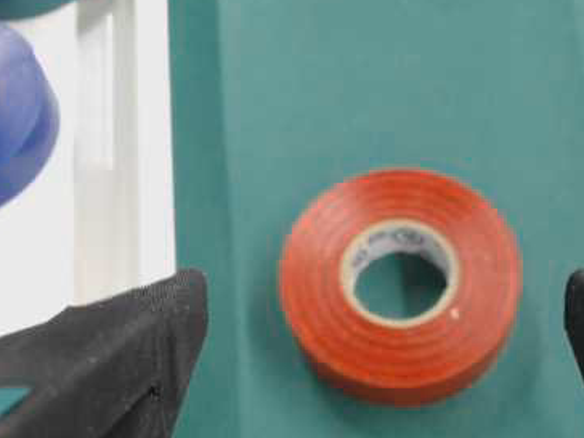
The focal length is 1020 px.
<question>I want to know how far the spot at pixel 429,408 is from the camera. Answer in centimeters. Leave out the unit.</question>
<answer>31.0</answer>
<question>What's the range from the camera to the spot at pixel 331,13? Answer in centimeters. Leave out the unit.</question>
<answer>38.5</answer>
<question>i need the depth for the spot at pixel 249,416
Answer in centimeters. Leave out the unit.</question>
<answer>31.4</answer>
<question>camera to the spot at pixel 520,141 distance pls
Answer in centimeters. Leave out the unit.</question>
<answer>35.1</answer>
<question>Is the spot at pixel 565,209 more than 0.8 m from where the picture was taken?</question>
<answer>No</answer>
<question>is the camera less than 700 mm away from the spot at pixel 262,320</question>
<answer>Yes</answer>
